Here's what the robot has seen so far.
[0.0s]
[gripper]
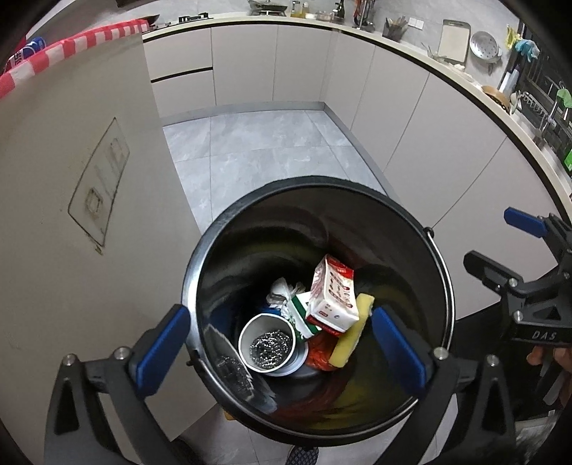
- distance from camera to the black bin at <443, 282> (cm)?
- about 17.2 cm
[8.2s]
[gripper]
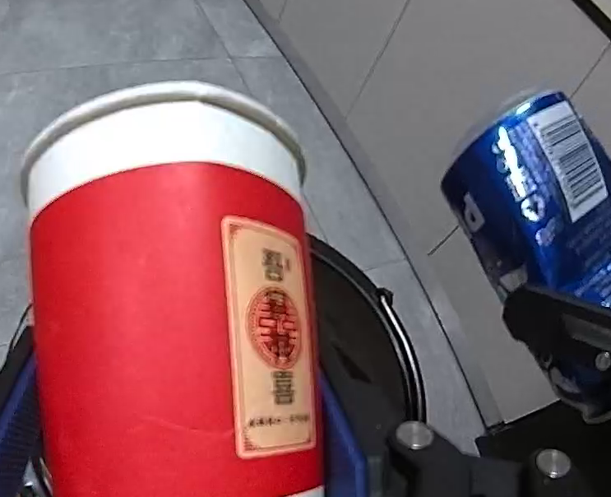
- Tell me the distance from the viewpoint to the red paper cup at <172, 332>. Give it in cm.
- about 7.3 cm
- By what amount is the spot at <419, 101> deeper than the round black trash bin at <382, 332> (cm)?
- about 78.3 cm
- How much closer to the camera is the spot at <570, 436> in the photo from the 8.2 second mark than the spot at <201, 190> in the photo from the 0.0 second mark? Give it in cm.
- 21.9 cm
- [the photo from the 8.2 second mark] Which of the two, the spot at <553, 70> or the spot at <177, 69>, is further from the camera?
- the spot at <177, 69>
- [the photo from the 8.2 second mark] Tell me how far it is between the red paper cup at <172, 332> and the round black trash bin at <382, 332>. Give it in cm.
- about 26.5 cm
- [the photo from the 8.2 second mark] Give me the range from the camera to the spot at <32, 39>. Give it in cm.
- about 121.3 cm
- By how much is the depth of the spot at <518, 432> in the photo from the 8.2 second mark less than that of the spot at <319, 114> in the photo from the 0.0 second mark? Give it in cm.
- 65.1 cm
